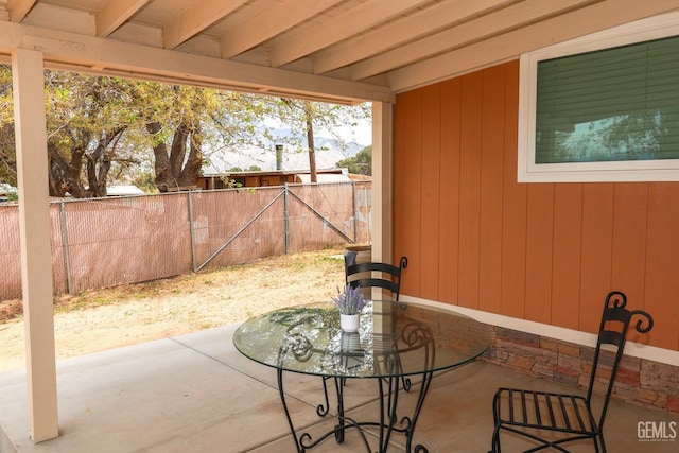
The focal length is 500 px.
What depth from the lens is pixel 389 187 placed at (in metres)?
4.51

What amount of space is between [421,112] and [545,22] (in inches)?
47.5

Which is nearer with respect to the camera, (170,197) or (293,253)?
(170,197)

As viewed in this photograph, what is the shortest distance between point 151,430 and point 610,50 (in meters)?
3.56

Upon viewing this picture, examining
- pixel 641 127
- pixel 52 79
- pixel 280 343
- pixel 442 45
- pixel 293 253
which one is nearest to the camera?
pixel 280 343

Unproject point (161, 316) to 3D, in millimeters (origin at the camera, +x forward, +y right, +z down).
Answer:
(6355, -2237, 1135)

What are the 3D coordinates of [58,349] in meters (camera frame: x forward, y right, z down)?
(5.36, -2.98, 1.31)

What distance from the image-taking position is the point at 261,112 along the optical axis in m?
8.25

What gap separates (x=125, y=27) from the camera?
302 cm

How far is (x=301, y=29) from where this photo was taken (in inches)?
133

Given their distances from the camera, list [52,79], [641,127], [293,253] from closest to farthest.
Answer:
[641,127], [52,79], [293,253]

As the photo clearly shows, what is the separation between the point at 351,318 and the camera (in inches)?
97.8

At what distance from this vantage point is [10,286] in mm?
6164

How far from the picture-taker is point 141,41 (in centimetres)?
308

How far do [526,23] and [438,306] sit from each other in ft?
7.25

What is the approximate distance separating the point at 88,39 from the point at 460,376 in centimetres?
326

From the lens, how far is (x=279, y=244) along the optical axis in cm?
868

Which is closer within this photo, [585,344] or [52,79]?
[585,344]

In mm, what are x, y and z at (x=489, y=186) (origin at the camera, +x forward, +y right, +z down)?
(3801, 1130, -303)

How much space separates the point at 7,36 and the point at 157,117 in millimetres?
4917

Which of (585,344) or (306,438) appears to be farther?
(585,344)

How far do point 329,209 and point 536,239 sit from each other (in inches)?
237

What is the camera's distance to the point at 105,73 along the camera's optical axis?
330 centimetres
